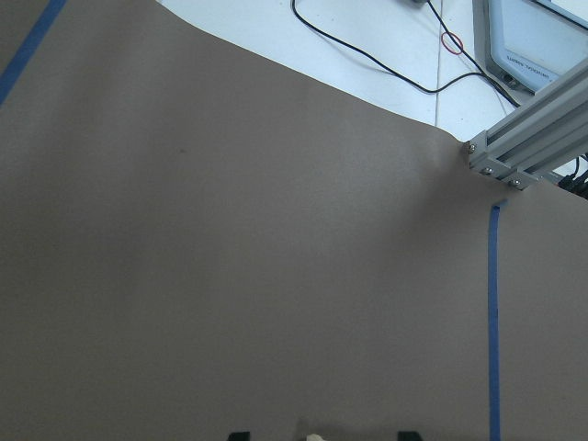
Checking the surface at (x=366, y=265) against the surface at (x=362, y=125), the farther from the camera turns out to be the surface at (x=362, y=125).
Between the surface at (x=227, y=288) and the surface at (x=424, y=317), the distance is 15.5 centimeters.
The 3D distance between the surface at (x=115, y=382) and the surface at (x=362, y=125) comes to 27.7 centimeters.
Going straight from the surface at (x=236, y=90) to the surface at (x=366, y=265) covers 17.4 centimeters.
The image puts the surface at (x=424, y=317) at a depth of 33.1 centimeters.
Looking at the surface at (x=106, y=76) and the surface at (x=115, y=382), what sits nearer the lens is the surface at (x=115, y=382).
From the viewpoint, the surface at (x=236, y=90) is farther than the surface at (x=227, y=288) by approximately 6.1 centimeters.
